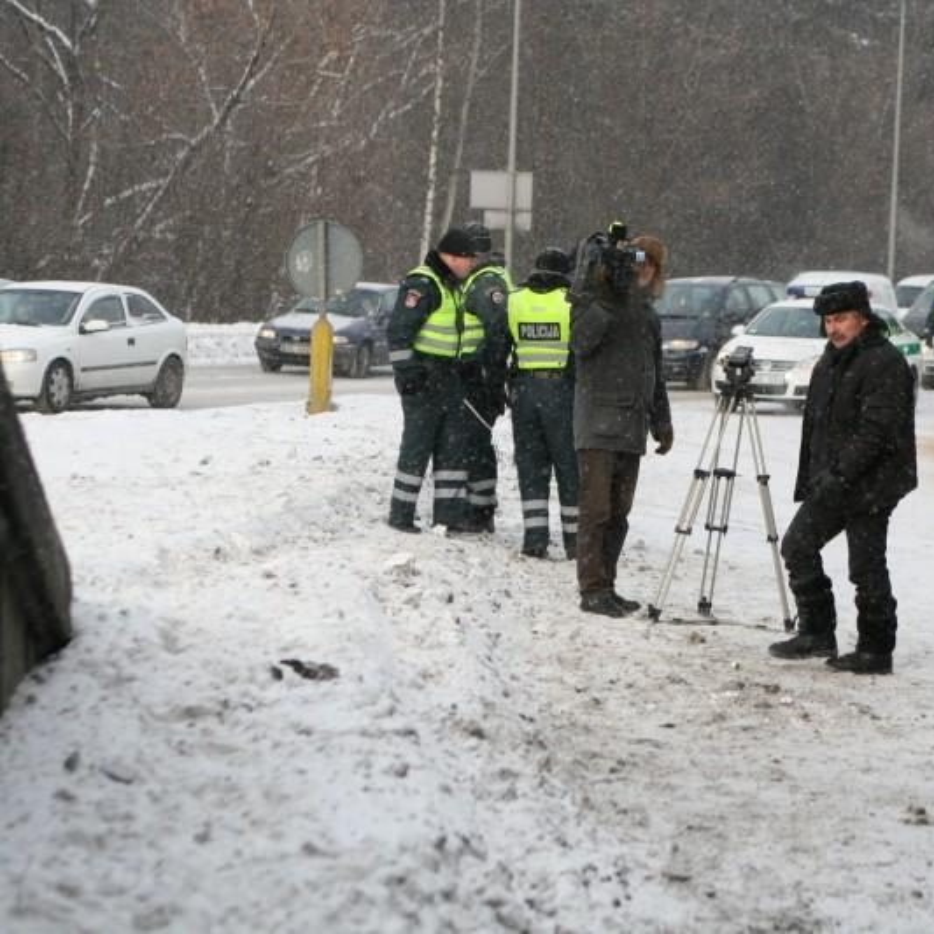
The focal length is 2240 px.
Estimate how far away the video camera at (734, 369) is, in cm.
1214.1
